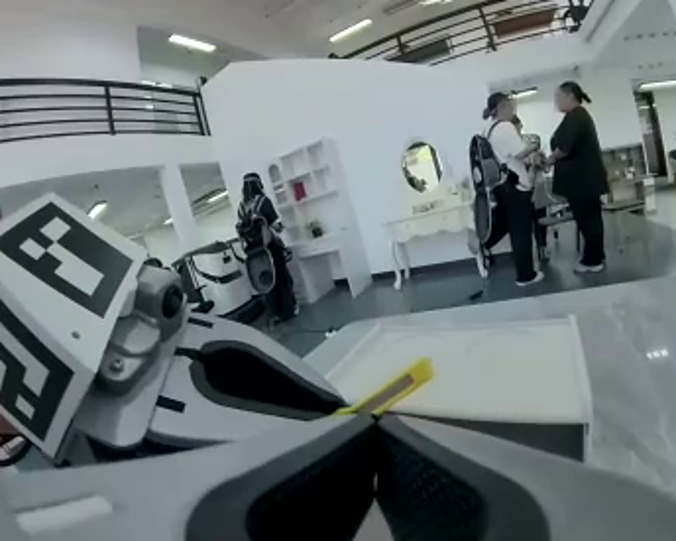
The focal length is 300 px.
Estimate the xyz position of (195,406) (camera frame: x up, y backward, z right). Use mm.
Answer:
(-60, -123, -65)

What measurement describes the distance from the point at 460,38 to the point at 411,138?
233.5 cm

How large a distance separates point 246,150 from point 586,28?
5.024m

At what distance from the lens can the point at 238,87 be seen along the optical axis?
3899 millimetres

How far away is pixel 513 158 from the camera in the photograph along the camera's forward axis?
183.8cm

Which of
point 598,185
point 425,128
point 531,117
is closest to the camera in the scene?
point 598,185

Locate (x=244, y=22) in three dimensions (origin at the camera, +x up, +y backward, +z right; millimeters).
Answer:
(4498, -4505, -1849)

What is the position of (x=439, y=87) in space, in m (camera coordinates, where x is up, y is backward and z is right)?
(2.013, -2.818, 1.053)

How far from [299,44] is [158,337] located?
6491 mm

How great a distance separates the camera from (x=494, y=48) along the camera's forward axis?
11.278 ft

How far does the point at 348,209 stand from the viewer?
3626mm

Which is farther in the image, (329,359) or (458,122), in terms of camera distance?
(458,122)

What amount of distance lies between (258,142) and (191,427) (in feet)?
14.427

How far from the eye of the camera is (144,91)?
3660 mm

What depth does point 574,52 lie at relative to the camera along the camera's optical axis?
2.778 metres

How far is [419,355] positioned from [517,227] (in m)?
2.223

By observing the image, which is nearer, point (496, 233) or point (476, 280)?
point (496, 233)

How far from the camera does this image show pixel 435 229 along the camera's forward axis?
9.859 ft

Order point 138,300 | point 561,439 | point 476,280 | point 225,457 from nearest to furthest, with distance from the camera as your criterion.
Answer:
1. point 225,457
2. point 138,300
3. point 561,439
4. point 476,280

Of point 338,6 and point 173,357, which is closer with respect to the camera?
point 173,357

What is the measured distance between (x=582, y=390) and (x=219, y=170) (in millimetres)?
5129

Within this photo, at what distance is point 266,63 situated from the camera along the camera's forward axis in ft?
11.833

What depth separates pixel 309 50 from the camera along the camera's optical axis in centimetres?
487.6
